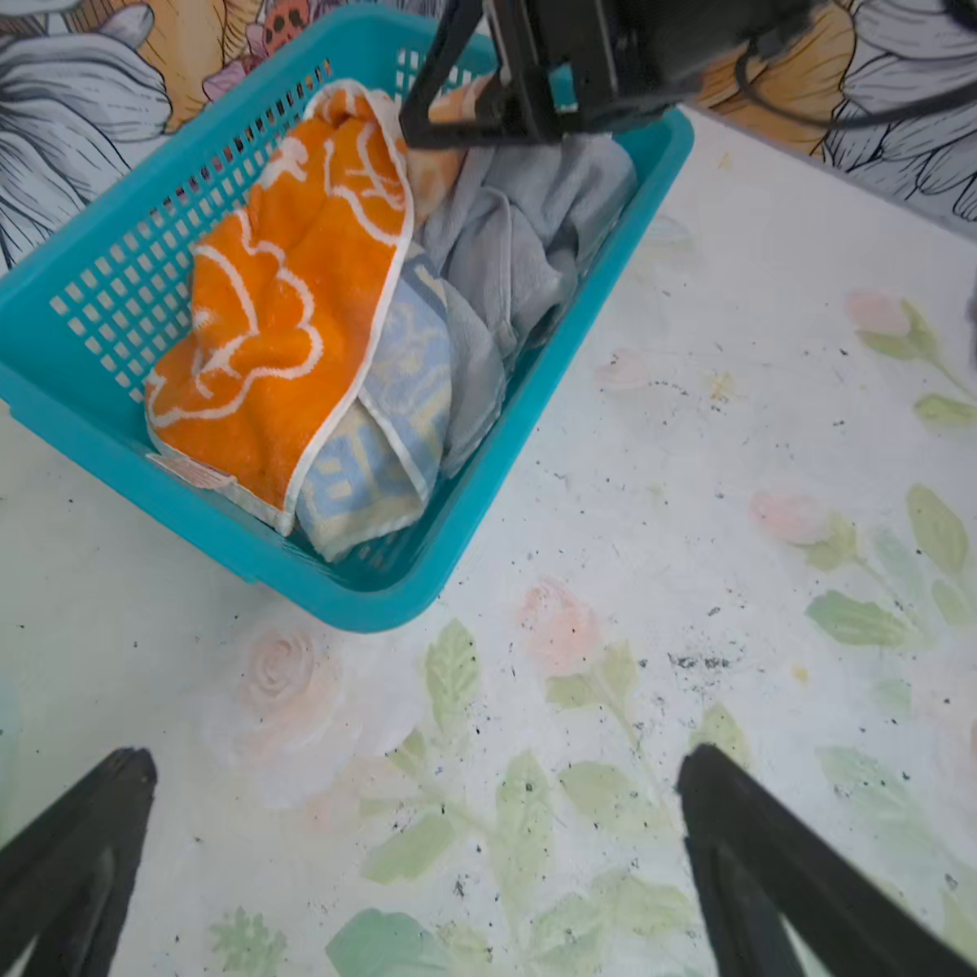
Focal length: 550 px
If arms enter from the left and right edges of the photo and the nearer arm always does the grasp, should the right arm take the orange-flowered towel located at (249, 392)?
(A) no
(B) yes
(A) no

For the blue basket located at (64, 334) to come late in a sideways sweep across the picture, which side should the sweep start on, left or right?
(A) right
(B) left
(A) right

